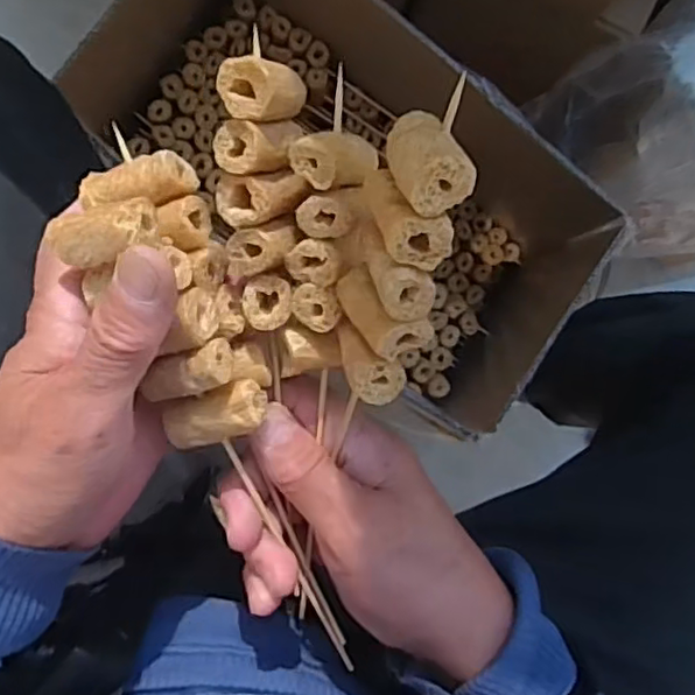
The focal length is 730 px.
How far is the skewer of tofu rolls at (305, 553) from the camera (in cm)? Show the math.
Opposite edges: (340, 61), (312, 605)
True size: about 21.3 cm
Size in pixels = sqrt((340 - 312)^2 + (605 - 61)^2) = 545 px
Depth = focal length * true size / size in pixels = 730 * 21.3 / 545 = 28.5 cm
